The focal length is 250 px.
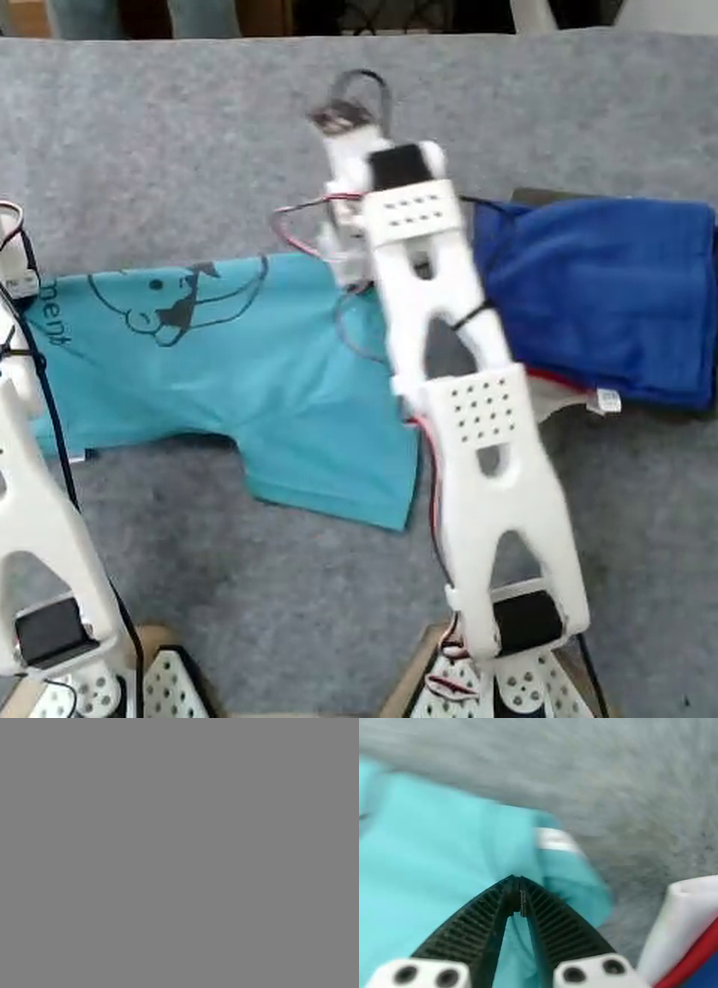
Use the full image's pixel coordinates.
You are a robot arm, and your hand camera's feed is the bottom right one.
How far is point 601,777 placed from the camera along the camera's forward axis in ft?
0.38

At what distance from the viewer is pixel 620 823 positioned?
0.12m

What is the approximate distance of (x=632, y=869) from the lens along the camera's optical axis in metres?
0.13

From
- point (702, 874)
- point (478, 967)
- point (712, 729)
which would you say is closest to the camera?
point (478, 967)

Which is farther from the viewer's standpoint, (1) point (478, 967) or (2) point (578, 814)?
(2) point (578, 814)

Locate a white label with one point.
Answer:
(552, 838)

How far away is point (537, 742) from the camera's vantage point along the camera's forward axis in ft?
0.36

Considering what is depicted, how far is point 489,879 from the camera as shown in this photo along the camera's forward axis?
0.13 meters

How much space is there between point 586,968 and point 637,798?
0.258 feet

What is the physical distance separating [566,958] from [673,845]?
0.08 metres

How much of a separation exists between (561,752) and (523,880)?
0.06m

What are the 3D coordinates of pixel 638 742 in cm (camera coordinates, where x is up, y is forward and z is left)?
(4.6, 10.9, -4.4)

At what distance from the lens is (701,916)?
12.3cm

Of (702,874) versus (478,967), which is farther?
(702,874)

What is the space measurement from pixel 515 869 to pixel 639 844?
0.06m

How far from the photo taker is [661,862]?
127 millimetres

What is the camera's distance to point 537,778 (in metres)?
0.12

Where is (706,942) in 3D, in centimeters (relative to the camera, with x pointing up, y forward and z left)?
(-4.5, 12.5, -8.4)
